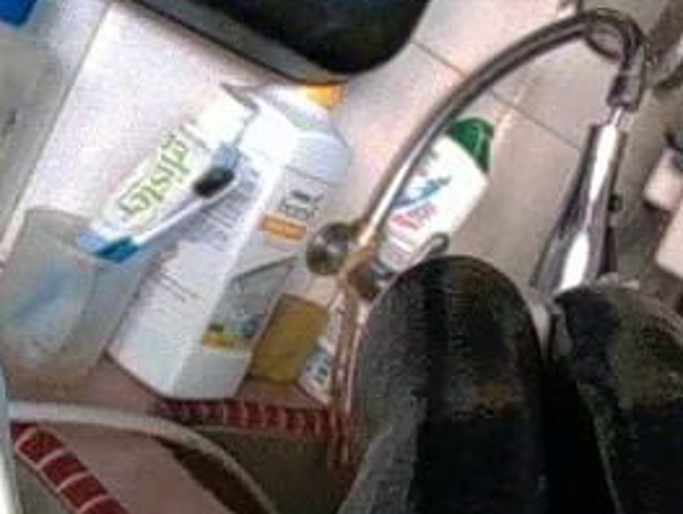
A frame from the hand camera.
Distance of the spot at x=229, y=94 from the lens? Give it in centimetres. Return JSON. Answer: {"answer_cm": 62.4}
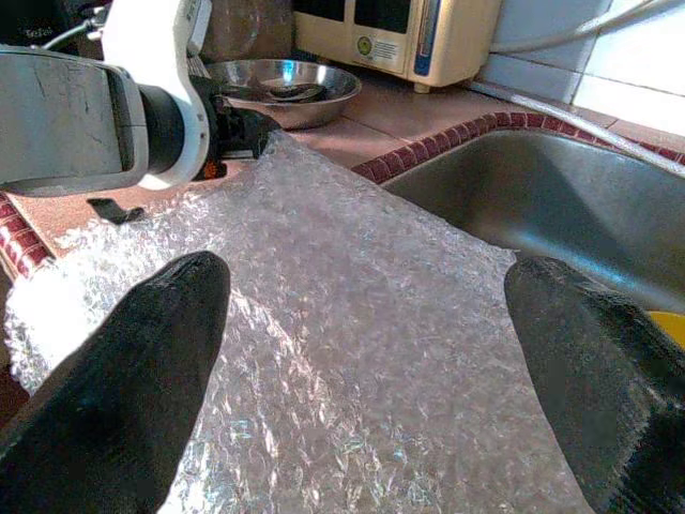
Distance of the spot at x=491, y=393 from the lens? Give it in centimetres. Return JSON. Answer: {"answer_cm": 14.2}
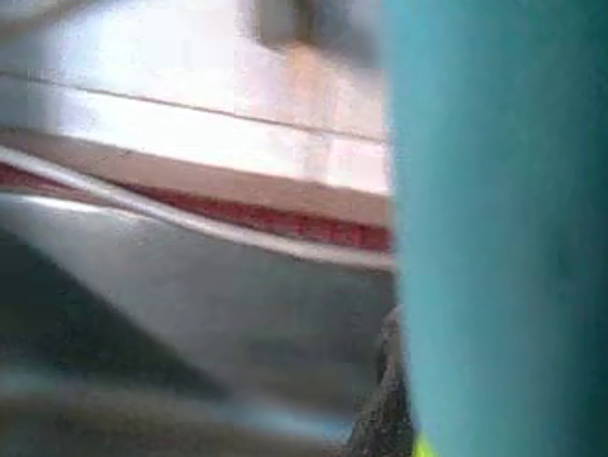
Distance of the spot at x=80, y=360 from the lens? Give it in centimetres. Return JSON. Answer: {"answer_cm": 49.3}
